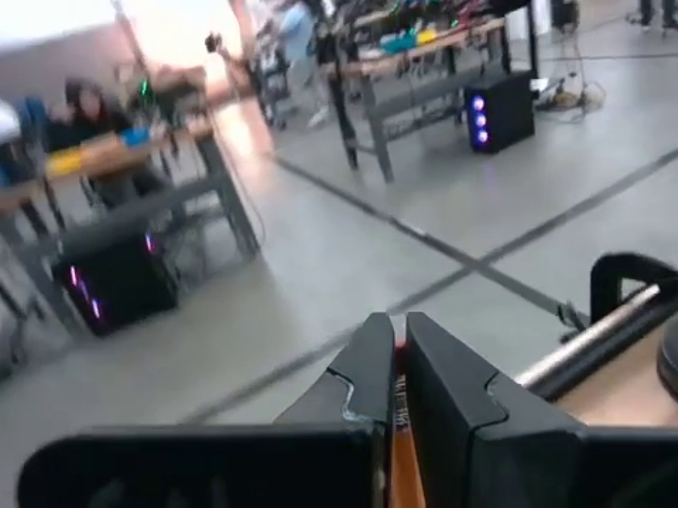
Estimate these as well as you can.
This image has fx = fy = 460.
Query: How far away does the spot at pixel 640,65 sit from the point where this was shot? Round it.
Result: 4.1 m
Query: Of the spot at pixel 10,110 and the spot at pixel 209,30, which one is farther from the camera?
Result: The spot at pixel 209,30
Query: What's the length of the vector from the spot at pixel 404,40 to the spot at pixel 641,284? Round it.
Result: 3.0 m
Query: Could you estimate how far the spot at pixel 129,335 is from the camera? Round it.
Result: 2.5 m
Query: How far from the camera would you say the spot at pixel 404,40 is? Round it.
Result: 3.1 m
